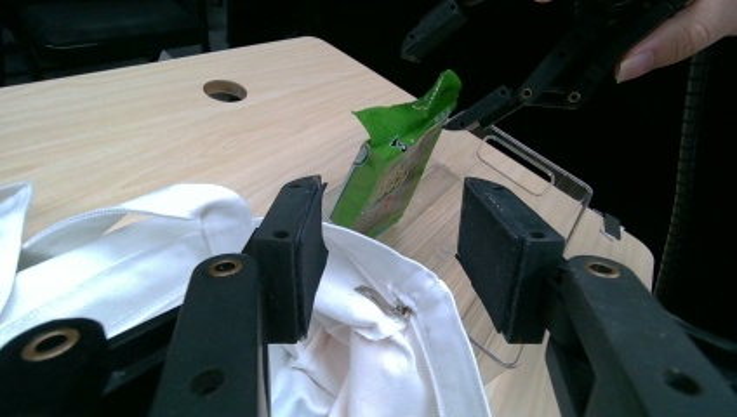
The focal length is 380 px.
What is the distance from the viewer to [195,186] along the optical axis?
17.5 cm

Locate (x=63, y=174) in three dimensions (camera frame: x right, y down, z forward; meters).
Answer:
(-0.243, -0.027, 0.298)

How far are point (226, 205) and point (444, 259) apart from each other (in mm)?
233

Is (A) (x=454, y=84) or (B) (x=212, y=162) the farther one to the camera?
(B) (x=212, y=162)

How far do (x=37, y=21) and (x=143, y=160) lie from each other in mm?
748

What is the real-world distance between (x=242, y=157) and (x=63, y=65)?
0.74 meters

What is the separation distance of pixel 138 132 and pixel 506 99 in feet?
1.08

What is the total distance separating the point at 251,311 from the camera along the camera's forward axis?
0.200 feet

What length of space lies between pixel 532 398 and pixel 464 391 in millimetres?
146

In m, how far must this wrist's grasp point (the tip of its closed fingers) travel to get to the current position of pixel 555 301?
0.05

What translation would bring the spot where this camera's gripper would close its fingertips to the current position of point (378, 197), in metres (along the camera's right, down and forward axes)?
(-0.003, -0.015, 0.131)

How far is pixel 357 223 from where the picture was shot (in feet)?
0.82

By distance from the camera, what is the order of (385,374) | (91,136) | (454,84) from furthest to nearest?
(91,136) > (454,84) > (385,374)

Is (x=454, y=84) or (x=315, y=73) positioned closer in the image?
(x=454, y=84)

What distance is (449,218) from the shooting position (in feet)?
1.32

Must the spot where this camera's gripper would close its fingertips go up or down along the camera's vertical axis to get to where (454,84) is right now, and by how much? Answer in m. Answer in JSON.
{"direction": "up", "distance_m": 0.093}

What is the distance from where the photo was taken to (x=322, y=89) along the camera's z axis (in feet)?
1.69

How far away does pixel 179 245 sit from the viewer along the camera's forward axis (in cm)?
18.4

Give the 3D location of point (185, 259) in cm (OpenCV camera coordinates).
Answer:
(-9.1, 2.5, 18.7)

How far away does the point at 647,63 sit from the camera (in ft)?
0.57

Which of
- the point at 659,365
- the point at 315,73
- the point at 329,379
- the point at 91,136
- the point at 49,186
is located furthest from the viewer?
the point at 315,73

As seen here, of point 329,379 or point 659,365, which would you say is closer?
point 659,365

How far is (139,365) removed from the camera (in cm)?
6.3

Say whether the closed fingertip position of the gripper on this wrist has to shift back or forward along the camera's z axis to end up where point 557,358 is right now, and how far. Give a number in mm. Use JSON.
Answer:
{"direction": "back", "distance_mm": 38}

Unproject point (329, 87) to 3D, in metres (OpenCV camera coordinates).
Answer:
(-0.054, -0.168, 0.524)

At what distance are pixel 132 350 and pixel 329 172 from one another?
33.9 centimetres

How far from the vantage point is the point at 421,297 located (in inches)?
8.11
